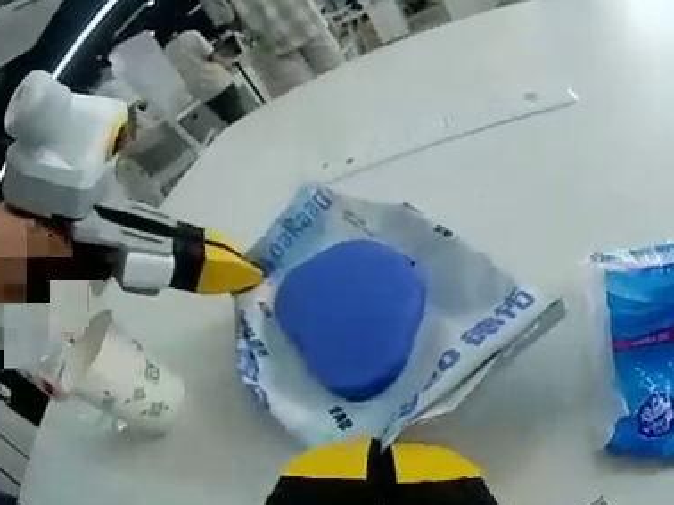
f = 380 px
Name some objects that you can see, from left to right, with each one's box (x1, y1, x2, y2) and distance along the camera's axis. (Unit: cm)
1. paper cup: [61, 310, 185, 434], 19.0 cm
2. blue rounded object: [275, 239, 426, 402], 17.9 cm

